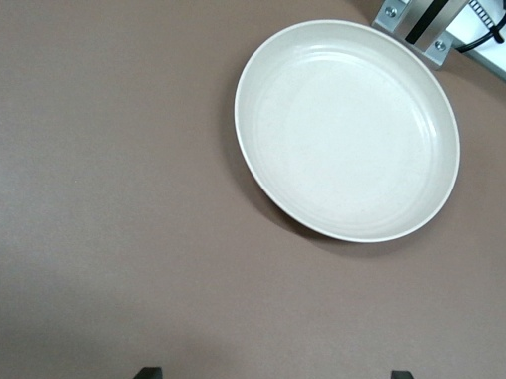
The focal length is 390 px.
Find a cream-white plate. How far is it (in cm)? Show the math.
Location: (347, 130)
Opposite edges: (261, 45), (434, 217)
Size in the image = sqrt((434 - 261)^2 + (217 - 45)^2) = 244 px
Real size: about 19.7 cm
Depth = focal length * real size / size in the image = 390 * 19.7 / 244 = 31.5 cm
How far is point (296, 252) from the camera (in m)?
0.309
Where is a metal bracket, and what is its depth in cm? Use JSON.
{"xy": [413, 22], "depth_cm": 36.1}
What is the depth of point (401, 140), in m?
0.352
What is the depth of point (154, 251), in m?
0.279
